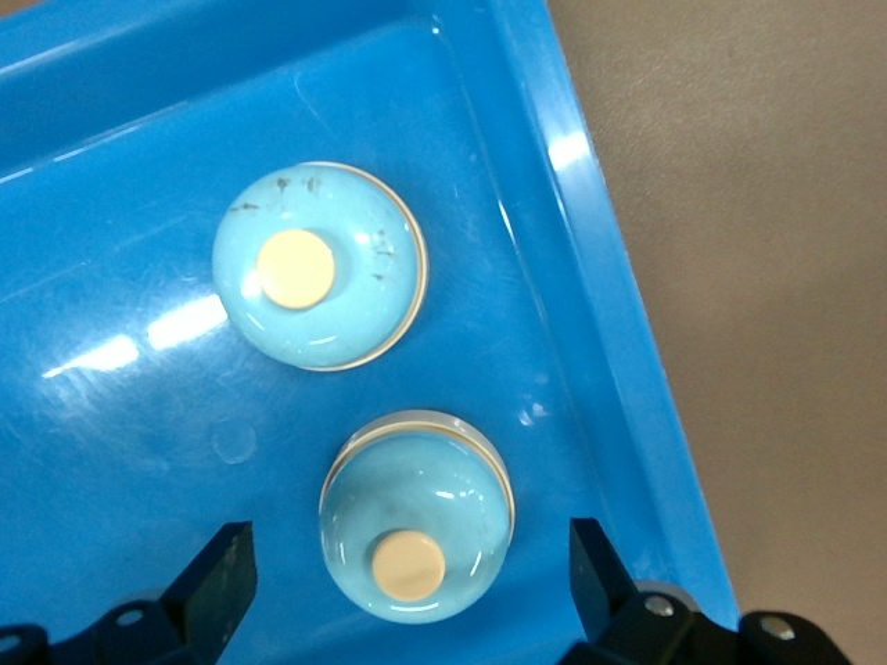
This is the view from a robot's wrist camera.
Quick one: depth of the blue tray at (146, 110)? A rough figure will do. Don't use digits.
Seventeen centimetres
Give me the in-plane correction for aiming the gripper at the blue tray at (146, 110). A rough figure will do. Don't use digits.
Left: eight centimetres and up: thirteen centimetres
